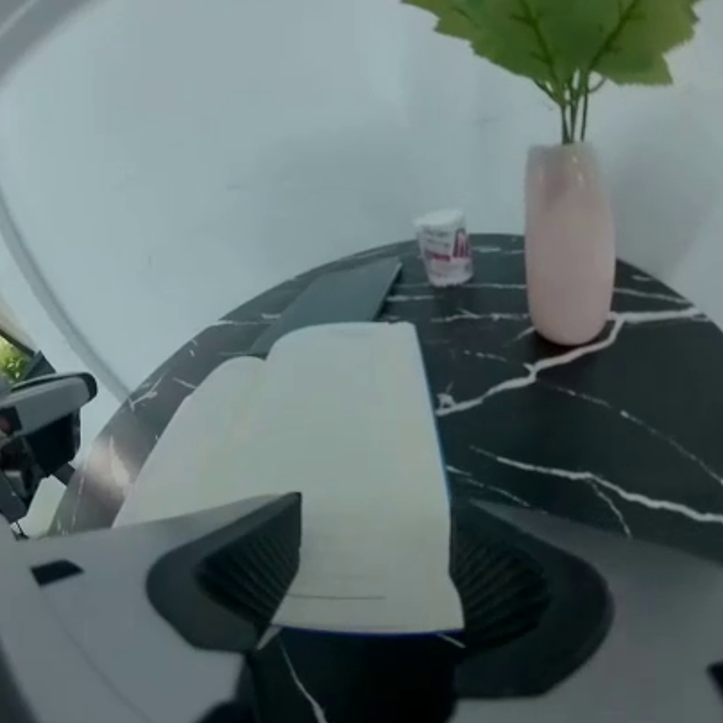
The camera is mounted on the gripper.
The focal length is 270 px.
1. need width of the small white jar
4.9 cm
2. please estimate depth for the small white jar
26.2 cm
